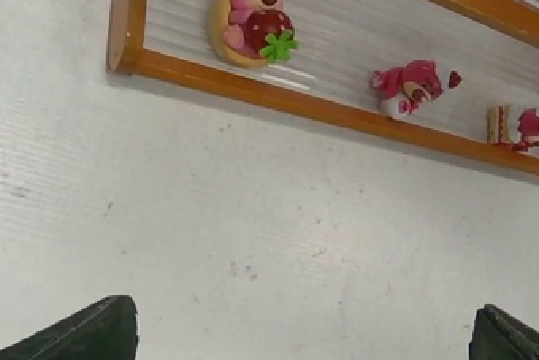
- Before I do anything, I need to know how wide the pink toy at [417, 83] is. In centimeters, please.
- 3.3 centimeters.
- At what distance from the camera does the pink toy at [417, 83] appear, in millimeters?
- 484 millimeters.
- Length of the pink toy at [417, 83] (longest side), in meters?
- 0.062 meters.
